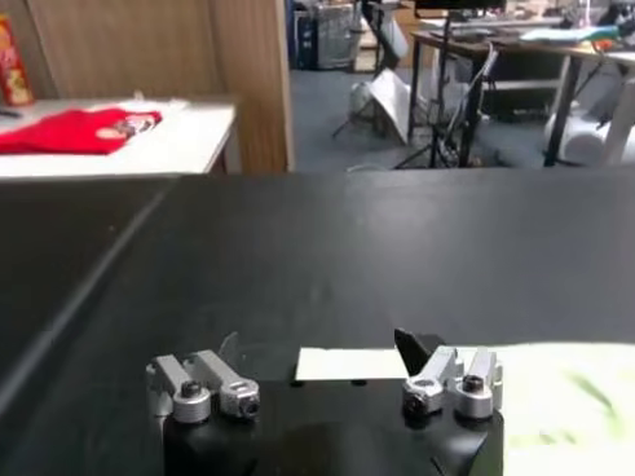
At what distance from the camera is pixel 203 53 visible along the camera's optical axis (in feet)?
4.233

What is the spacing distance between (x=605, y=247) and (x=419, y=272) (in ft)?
0.639

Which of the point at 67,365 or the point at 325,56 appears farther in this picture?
the point at 325,56

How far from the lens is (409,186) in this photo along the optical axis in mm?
559

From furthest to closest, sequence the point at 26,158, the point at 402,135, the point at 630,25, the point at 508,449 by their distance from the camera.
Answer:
the point at 402,135 → the point at 630,25 → the point at 26,158 → the point at 508,449

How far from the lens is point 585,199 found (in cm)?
51.7

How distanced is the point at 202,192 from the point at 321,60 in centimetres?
606.2

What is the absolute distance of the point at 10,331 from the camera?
330 millimetres

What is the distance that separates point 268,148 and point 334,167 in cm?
172.0

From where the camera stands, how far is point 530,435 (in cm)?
24.2

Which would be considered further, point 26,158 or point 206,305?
point 26,158

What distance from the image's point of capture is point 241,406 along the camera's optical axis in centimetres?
15.0

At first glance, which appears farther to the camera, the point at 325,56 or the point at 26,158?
the point at 325,56

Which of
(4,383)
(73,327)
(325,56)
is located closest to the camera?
(4,383)

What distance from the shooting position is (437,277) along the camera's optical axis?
1.278 ft

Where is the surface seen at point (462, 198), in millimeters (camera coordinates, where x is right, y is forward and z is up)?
(177, 527, 48)

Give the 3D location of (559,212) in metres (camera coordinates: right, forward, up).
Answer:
(0.274, 0.490, 0.029)

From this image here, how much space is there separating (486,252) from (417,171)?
21.0 centimetres

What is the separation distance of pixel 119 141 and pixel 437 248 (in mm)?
582

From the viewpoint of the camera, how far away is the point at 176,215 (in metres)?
0.505

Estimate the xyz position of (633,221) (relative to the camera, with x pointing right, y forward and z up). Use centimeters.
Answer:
(34.2, 46.9, 1.8)

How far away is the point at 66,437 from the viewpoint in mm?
250

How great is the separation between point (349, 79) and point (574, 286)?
17.988 feet
